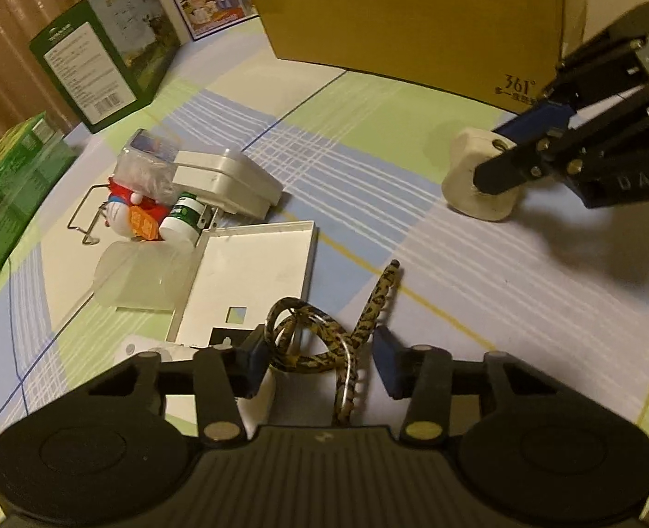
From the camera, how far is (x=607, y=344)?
0.133m

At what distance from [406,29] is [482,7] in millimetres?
78

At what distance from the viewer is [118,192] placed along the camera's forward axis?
0.236 m

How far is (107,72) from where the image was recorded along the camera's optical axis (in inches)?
14.20

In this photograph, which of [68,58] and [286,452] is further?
[68,58]

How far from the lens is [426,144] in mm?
239

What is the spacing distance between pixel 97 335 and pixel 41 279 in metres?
0.149

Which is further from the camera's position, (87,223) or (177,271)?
(87,223)

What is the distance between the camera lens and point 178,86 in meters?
0.427

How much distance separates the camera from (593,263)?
0.157 m

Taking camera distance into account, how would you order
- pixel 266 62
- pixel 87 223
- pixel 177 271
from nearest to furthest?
pixel 177 271, pixel 87 223, pixel 266 62

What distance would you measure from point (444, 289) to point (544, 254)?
0.066 meters

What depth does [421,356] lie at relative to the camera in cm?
10.3

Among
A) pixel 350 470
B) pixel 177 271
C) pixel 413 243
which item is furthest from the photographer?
pixel 177 271

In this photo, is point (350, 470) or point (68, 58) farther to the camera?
point (68, 58)

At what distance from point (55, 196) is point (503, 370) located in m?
0.525

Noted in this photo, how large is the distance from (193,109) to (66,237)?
215 mm

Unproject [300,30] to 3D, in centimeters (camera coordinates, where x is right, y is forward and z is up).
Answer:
(-2.6, 31.6, 25.5)

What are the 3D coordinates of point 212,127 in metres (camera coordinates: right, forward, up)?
(-0.119, 0.332, 0.144)

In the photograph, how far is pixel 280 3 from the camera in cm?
29.4

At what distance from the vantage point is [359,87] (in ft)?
1.002

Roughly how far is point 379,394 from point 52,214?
442 millimetres

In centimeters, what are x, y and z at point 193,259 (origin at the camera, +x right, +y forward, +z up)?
(-9.2, 23.1, 0.3)
